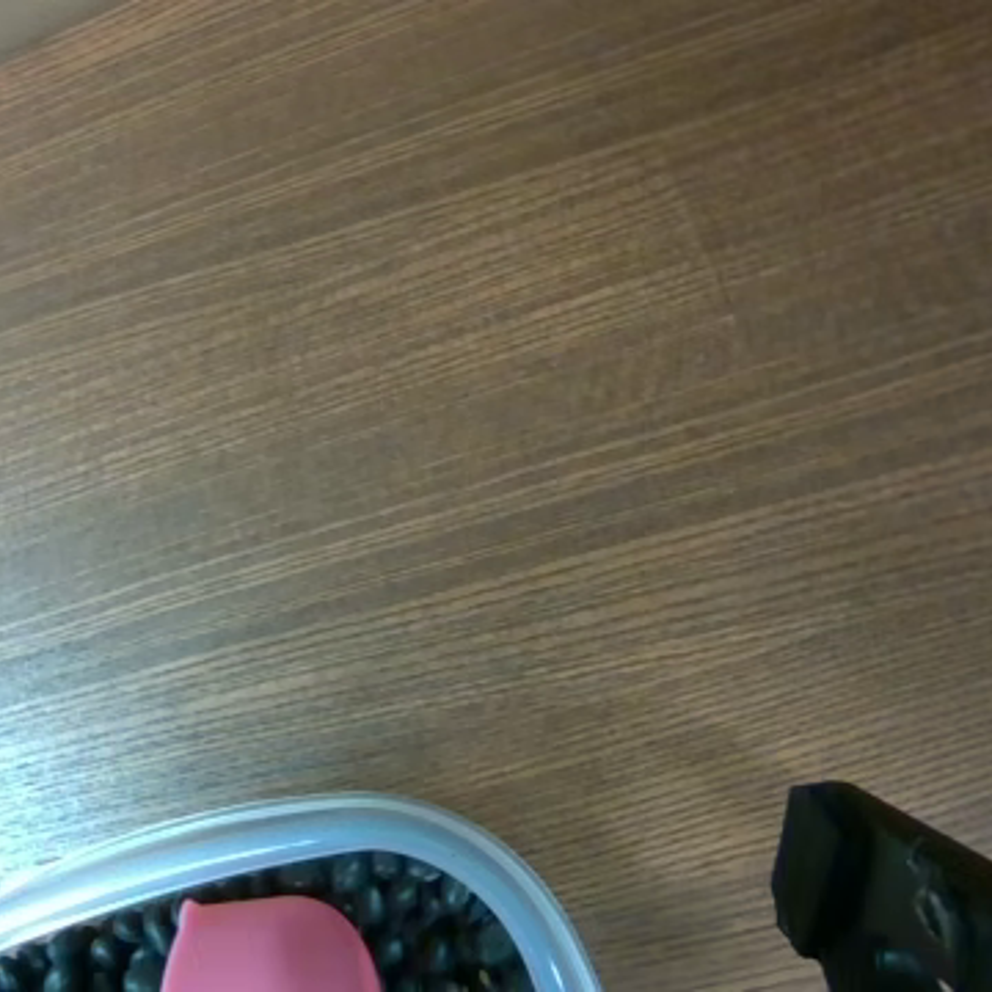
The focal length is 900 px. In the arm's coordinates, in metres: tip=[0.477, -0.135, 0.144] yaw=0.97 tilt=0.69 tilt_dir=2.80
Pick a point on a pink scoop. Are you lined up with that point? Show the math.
Pink scoop: at (265, 946)
Spot straight below the gripper: (493, 754)
Gap right in the picture ≈ -0.043 m
Gap up in the picture ≈ -0.037 m
Picture right, in the arm's axes = (cos(yaw), sin(yaw)) = (cos(0.97), sin(0.97)) = (0.565, 0.825)
Picture up, in the arm's axes = (-sin(yaw), cos(yaw)) = (-0.825, 0.565)
Move = gap right × picture right + gap up × picture up = -0.043 × (0.565, 0.825) + (-0.037) × (-0.825, 0.565) = (0.006, -0.056) m
New position = tip + move = (0.477, -0.135) + (0.006, -0.056) = (0.483, -0.191) m
Length of the move = √(0.006² + (-0.056)²) = 0.056 m
Lined up (within 0.02 m)? 0.056 ≥ 0.02, so no
